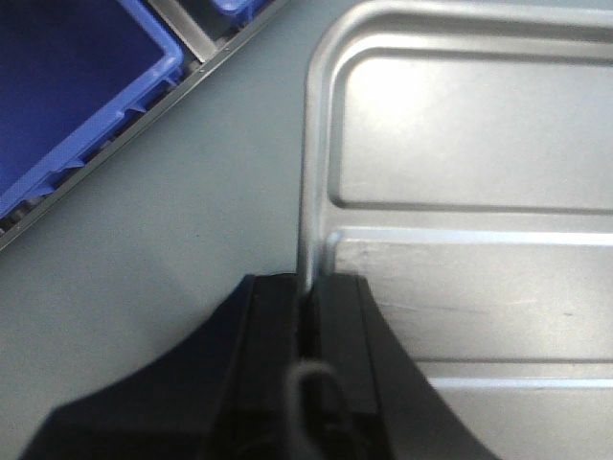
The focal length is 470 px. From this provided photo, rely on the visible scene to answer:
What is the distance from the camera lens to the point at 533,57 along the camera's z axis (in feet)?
0.383

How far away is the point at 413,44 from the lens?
11.4 cm

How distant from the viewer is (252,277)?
0.108 meters

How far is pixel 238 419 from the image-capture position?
6.9 centimetres

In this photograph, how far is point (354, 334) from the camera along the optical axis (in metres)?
0.094

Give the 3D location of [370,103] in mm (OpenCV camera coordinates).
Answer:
(18, -26, 117)

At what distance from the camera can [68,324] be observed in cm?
98.4

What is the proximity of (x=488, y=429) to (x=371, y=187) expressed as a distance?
0.253 feet

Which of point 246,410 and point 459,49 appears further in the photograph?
point 459,49

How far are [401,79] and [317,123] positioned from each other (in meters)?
0.024

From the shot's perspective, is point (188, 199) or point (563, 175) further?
point (188, 199)

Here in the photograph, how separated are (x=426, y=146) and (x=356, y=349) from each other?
0.058m

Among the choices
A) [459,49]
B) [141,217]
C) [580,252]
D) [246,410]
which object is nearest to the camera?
[246,410]

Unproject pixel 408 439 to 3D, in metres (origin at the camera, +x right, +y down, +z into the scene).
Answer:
(0.015, 0.030, 0.062)

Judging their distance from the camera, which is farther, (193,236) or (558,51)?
(193,236)

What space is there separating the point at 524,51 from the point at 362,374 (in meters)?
0.087

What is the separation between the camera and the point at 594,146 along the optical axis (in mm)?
150

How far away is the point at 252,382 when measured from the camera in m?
0.075

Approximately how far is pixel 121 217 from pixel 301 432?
0.966m

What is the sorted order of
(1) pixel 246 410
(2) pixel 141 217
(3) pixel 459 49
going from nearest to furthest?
(1) pixel 246 410 < (3) pixel 459 49 < (2) pixel 141 217

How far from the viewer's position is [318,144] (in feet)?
0.367

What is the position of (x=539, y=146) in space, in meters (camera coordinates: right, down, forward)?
(0.071, -0.018, 0.139)

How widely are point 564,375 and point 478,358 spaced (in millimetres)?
26
